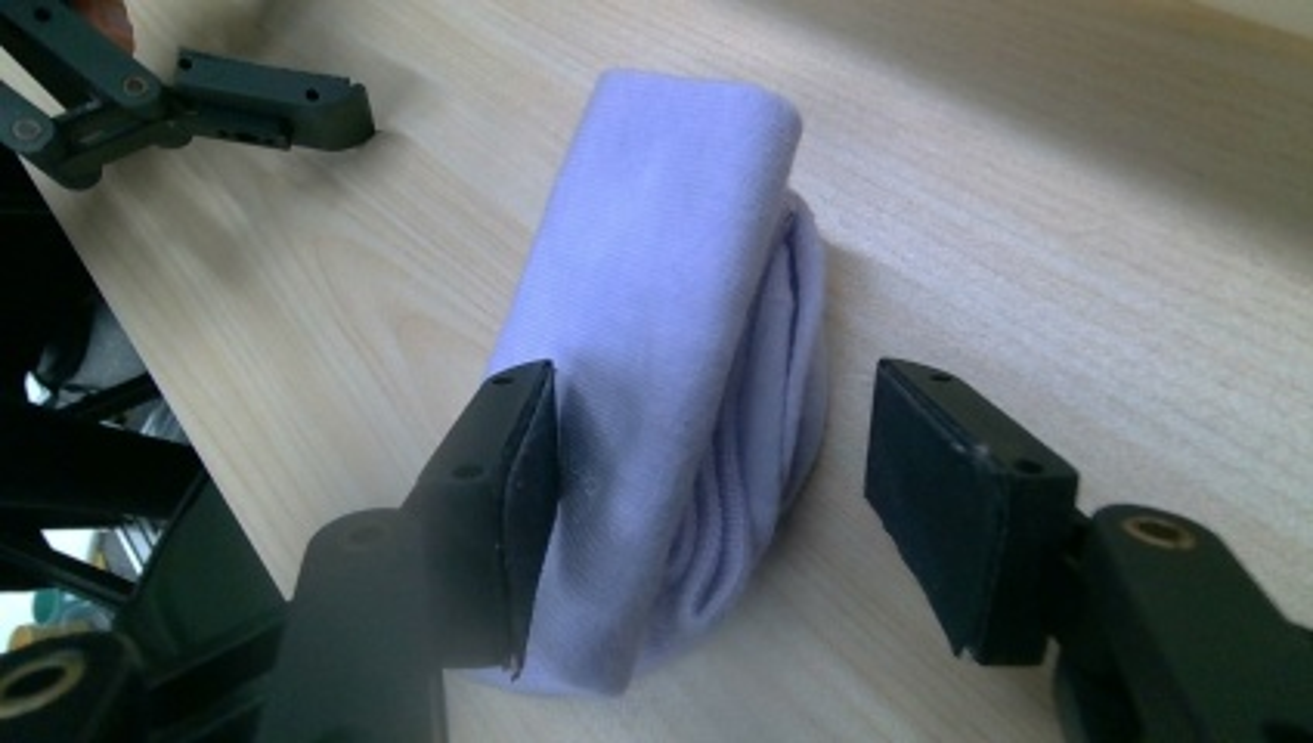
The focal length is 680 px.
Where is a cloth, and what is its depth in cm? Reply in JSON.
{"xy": [673, 286], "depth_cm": 10.1}
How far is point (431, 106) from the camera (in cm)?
17.2
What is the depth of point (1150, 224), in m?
0.096
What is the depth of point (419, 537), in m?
0.065
